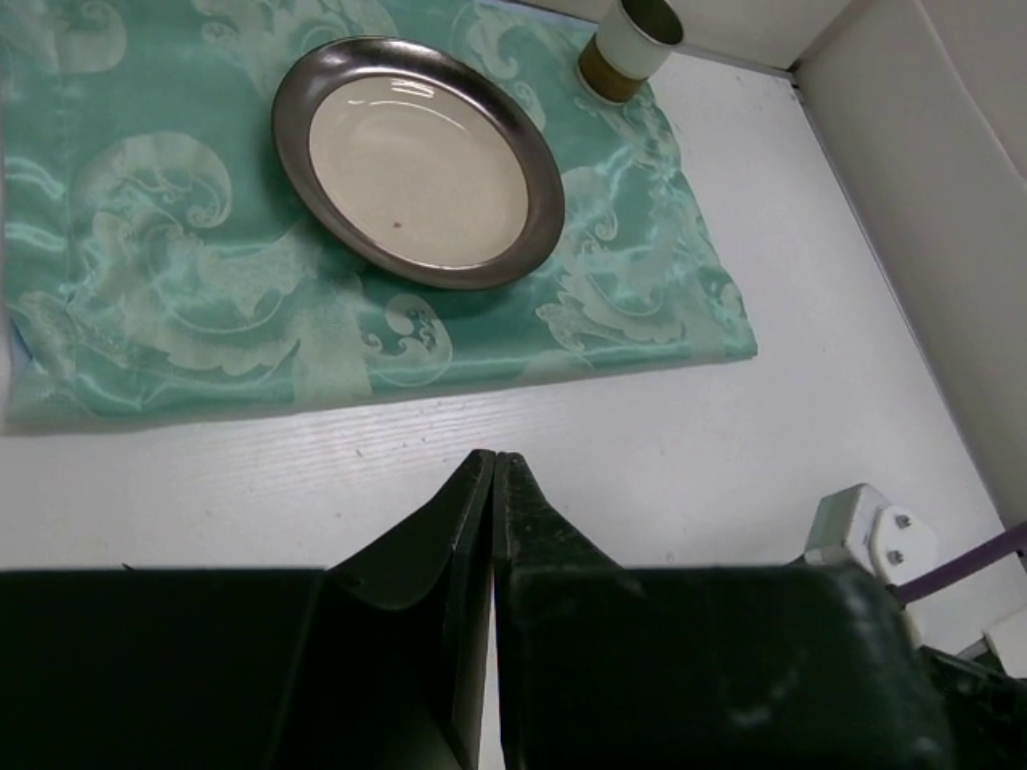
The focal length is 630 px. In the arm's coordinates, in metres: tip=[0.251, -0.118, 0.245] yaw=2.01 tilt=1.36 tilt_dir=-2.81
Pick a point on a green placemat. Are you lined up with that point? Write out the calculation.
Green placemat: pixel (177, 287)
Where the gripper would land if lowered straight down: (317, 591)
Gap right in the picture ~ -0.103 m
Gap up in the picture ~ 0.162 m
Picture right, in the arm's axes = (cos(yaw), sin(yaw)) = (cos(2.01), sin(2.01)) = (-0.425, 0.905)
Picture up, in the arm's axes = (-sin(yaw), cos(yaw)) = (-0.905, -0.425)
Move = gap right * picture right + gap up * picture up = -0.103 * (-0.425, 0.905) + 0.162 * (-0.905, -0.425) = (-0.103, -0.162) m
Target = tip + move = (0.251, -0.118) + (-0.103, -0.162) = (0.148, -0.280) m
Length of the move = sqrt((-0.103)**2 + (-0.162)**2) = 0.192 m
Lined up (within 0.02 m)? 0.192 >= 0.02, so no
